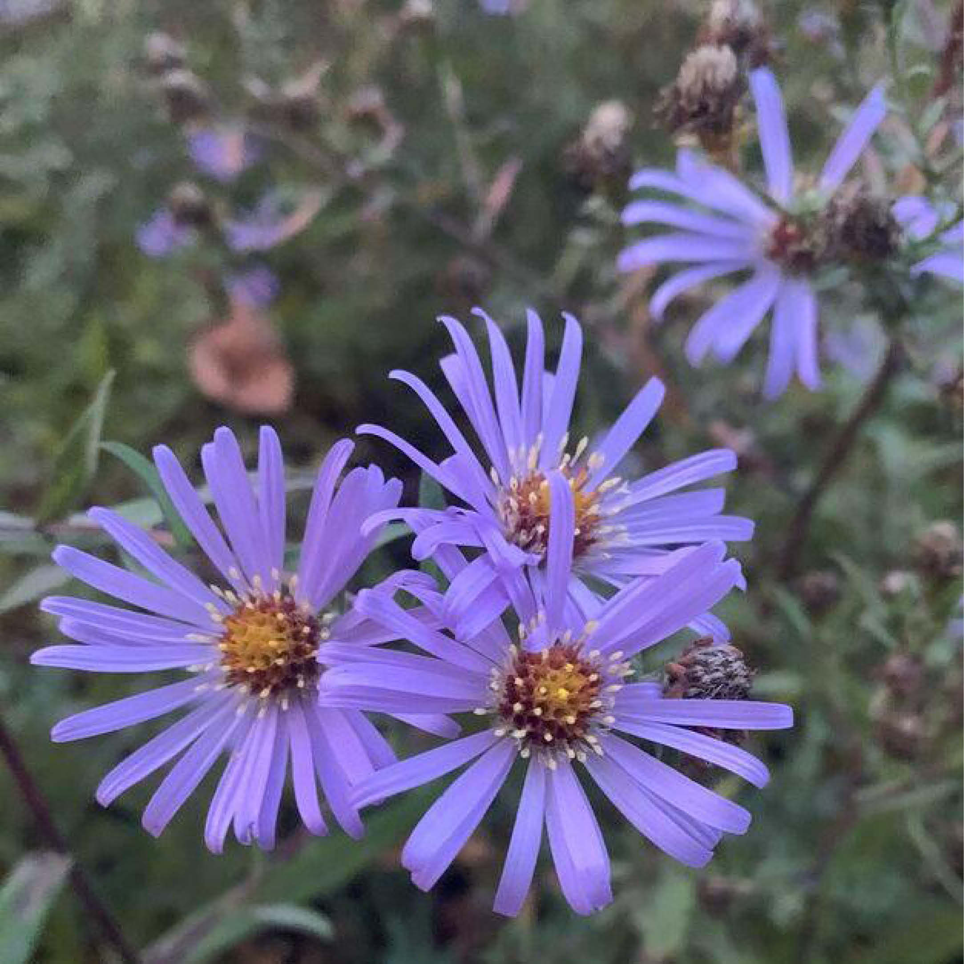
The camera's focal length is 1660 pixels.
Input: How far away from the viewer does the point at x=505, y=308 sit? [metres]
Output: 0.227 m
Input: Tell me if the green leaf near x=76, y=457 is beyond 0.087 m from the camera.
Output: yes
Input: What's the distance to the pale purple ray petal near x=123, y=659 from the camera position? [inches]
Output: 5.5 in
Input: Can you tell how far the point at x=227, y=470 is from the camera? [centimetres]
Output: 13.9 cm
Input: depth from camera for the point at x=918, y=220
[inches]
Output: 7.1 in
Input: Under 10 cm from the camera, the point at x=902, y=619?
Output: no
